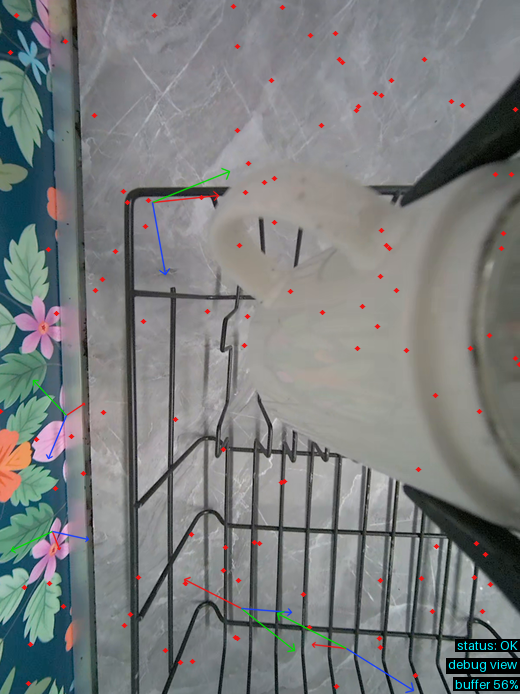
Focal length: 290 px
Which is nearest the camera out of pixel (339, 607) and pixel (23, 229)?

pixel (23, 229)

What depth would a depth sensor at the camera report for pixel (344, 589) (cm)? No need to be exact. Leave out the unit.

31

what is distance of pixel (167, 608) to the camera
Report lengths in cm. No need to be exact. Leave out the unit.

32

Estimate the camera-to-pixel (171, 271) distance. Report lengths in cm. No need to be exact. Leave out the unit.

29

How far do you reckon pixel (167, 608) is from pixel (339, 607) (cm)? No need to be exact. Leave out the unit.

18

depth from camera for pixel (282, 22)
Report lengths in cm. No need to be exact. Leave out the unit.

28

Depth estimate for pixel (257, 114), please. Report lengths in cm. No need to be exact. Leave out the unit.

28

